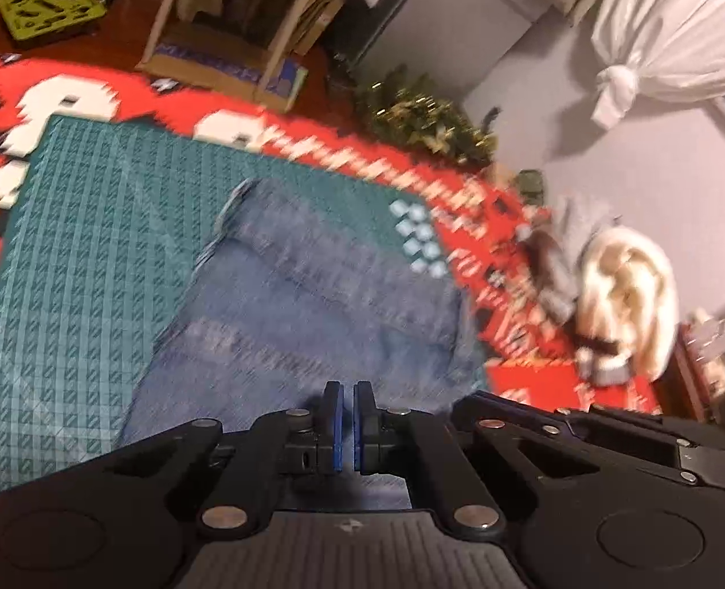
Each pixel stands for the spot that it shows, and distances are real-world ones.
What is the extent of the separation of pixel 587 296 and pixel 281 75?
1.239 m

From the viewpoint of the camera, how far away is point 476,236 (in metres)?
0.388

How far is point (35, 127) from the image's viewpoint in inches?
7.41

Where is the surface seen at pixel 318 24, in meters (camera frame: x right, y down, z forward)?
(-0.156, -0.981, 1.330)

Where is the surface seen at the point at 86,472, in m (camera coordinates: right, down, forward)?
(-0.051, 0.033, 0.062)

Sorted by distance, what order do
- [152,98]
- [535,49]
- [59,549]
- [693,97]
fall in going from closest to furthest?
[59,549] < [152,98] < [693,97] < [535,49]

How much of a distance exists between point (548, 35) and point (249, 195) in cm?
173.2

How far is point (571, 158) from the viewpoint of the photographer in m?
1.357

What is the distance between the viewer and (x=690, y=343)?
0.715 metres

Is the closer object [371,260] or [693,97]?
[371,260]

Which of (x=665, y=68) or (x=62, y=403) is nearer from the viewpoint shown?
(x=62, y=403)

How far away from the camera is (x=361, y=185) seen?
1.074 ft

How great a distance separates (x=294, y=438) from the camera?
0.327ft

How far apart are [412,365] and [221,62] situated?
1273mm

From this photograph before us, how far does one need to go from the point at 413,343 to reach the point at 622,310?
247mm

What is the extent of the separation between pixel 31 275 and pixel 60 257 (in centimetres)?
1.8

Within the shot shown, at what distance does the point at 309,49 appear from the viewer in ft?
4.801

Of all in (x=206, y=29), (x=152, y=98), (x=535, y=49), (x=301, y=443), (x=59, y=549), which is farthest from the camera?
(x=535, y=49)

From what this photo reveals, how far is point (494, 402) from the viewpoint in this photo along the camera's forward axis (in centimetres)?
18.2

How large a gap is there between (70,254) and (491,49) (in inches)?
67.48

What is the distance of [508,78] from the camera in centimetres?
155.5

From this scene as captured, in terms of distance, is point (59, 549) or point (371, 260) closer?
point (59, 549)

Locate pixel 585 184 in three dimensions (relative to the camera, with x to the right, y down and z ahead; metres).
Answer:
(0.780, -0.380, 1.316)
